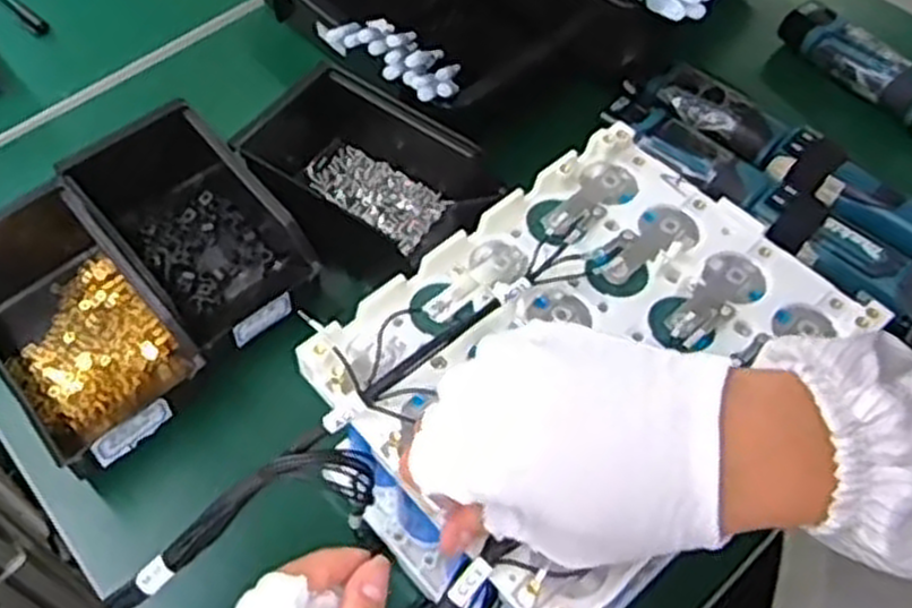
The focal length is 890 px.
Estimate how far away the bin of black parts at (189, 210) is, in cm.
62.4
